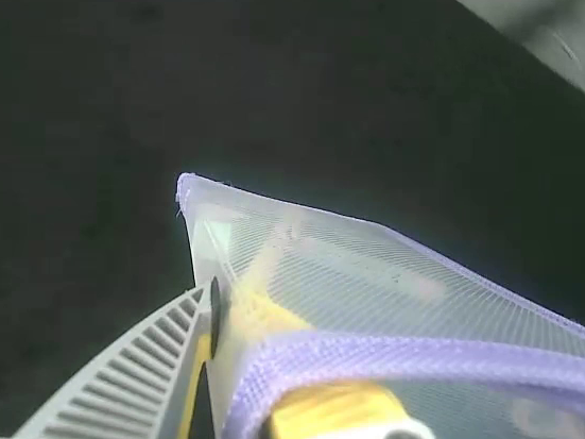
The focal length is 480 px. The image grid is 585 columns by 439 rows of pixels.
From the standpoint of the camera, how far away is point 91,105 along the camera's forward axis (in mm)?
317

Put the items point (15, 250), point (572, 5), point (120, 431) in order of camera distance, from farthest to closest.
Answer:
point (572, 5), point (15, 250), point (120, 431)

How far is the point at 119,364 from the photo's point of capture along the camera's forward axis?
0.319 ft

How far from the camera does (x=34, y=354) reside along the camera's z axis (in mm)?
284

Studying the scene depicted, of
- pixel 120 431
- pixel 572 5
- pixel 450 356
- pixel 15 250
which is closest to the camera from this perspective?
pixel 120 431

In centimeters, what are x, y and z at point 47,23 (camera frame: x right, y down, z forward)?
(-16.8, -13.4, 32.4)

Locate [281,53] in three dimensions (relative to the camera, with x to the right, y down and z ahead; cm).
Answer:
(-0.8, -11.8, 34.4)

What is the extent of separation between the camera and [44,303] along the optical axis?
0.290 m

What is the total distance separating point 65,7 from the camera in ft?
1.077

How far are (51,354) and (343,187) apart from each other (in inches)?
8.36

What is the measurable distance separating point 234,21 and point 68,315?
0.227 metres

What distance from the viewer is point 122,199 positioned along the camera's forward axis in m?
0.308

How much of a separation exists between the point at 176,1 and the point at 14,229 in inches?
7.49

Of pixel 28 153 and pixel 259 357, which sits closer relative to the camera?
pixel 259 357

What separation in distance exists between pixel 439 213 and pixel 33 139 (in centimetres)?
27.5

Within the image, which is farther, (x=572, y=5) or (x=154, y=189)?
(x=572, y=5)

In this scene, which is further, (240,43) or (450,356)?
(240,43)

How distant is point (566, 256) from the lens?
346mm

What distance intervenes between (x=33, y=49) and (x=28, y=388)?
0.718 ft

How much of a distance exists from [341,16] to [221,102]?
0.112m

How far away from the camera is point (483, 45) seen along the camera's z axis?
0.373m

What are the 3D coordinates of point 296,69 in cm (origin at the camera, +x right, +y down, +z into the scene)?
(0.3, -10.6, 34.4)

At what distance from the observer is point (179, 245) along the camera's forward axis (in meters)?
0.310
